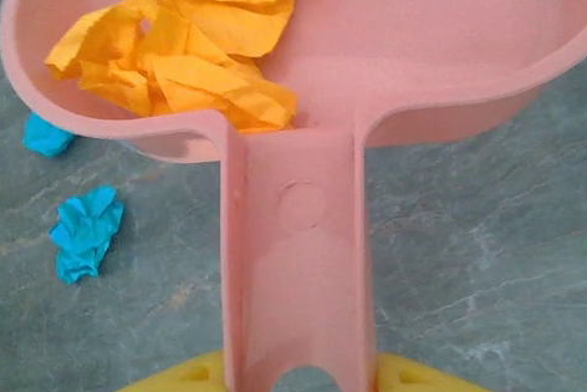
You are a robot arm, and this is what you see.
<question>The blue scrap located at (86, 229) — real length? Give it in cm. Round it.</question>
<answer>7</answer>
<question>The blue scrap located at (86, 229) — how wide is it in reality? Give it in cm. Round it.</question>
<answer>4</answer>
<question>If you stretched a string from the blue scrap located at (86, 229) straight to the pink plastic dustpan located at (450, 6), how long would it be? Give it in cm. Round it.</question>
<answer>30</answer>
